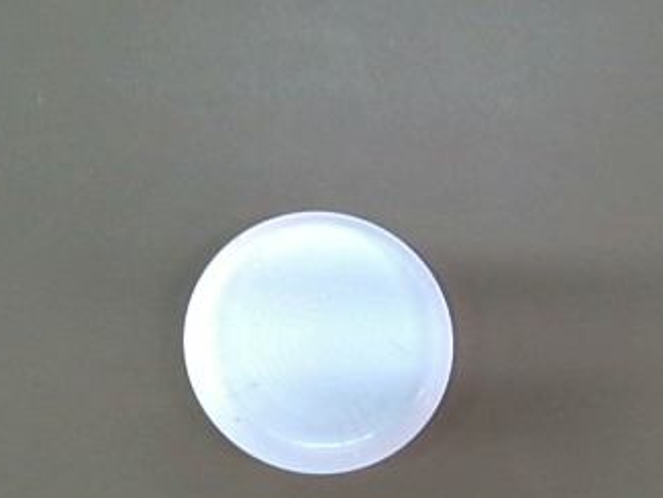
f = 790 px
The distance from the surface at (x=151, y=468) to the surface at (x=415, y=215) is 26.7 cm.
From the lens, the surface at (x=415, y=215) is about 54.7 cm away.
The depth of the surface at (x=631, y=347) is 54.3 cm.
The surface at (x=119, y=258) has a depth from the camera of 56.8 cm.
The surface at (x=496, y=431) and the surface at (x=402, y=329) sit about 10.3 cm from each other.
